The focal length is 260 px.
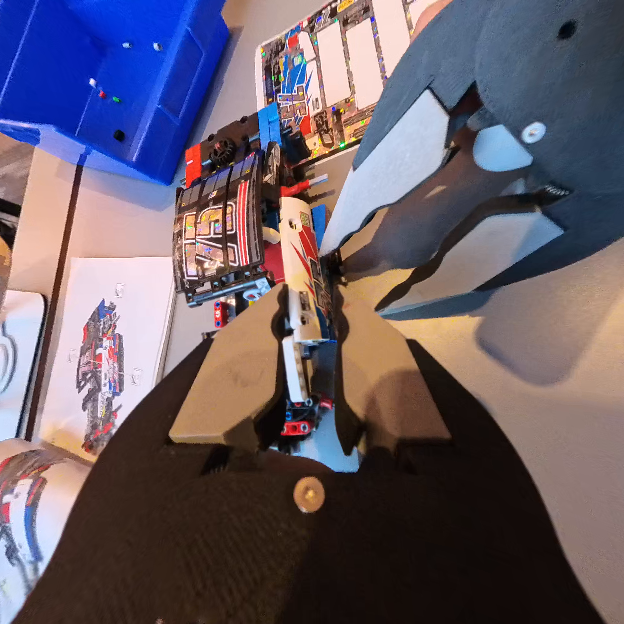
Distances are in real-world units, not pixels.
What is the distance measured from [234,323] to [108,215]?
359mm

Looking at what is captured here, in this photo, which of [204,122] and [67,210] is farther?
[67,210]

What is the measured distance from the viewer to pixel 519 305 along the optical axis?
153 mm

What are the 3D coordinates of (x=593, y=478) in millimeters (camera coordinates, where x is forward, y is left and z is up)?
(131, -141, -83)

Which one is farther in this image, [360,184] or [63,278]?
[63,278]

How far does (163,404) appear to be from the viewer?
7.1 centimetres

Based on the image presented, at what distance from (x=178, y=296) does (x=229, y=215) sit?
14.6cm

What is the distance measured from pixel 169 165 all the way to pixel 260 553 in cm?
34.4

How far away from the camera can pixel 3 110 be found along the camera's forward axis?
1.124 ft

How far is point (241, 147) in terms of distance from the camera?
19.2 centimetres

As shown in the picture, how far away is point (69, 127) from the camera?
39.7 cm

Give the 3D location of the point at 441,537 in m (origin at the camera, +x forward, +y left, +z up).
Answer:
(0.045, -0.022, -0.038)

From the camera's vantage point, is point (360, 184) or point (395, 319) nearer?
point (360, 184)

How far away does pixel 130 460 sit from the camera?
59 millimetres

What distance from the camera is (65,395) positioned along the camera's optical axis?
12.31 inches

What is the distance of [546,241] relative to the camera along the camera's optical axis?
102mm

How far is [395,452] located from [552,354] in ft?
0.455

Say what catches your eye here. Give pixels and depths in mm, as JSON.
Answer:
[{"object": "open instruction booklet", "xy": [101, 337], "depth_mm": 305}, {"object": "sticker sheet", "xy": [337, 84], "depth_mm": 225}, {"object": "white side panel", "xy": [304, 270], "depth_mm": 160}, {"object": "partly built lego car", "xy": [216, 233], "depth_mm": 162}, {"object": "blue bin", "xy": [84, 84], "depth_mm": 393}]
